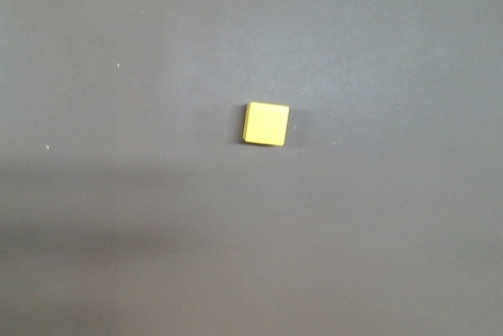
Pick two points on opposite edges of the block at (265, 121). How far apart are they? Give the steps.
Physical size ≈ 5.3 cm
Endpoints: (262, 145), (268, 102)
Apparent size = √((268 - 262)² + (145 - 102)²) = 43 px
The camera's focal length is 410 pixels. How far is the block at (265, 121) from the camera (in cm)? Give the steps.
Depth = focal length × physical size / apparent size = 410 × 5.3 / 43 = 50.5 cm
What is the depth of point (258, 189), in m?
0.583
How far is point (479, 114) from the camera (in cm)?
55.2
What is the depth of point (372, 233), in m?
0.589
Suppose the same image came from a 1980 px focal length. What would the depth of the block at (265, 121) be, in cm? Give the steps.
Depth = focal length × physical size / apparent size = 1980 × 5.3 / 43 = 244.0 cm
